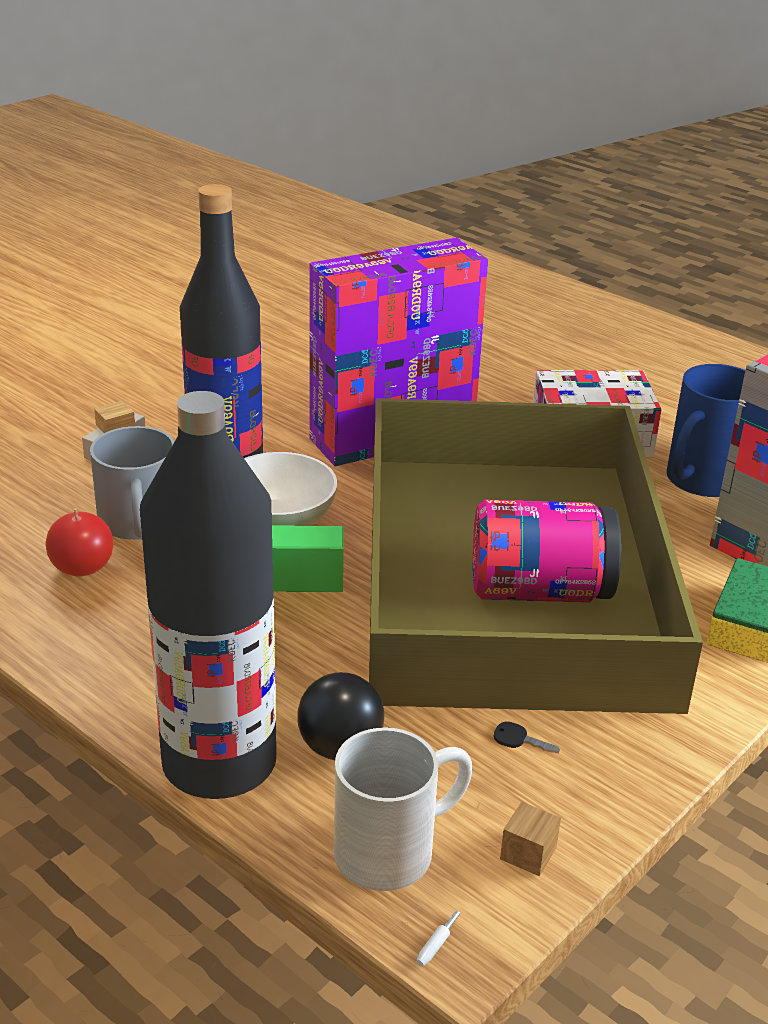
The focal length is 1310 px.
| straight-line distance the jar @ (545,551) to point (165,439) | 38.8 centimetres |
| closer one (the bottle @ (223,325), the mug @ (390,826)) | the mug |
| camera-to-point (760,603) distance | 113.5 centimetres |
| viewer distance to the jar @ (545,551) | 112.7 centimetres |
